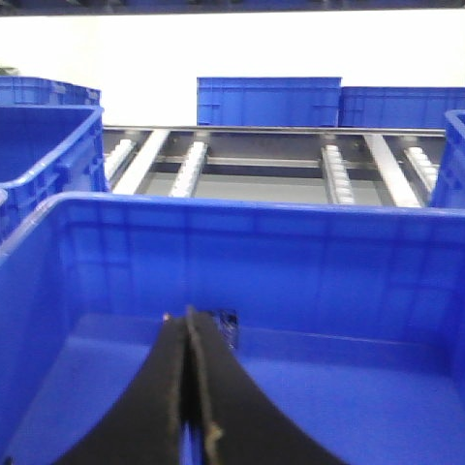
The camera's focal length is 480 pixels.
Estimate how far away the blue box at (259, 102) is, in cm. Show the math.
Real span ≈ 42.2 cm
Opposite edges: (198, 102), (338, 102)
Span in the image = 338 - 198 = 140 px
Distance from the camera = focal length × real span / span in the image = 480 × 42.2 / 140 = 144.7 cm
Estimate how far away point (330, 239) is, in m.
0.469
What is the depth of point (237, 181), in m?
1.111
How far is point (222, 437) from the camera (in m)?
0.067
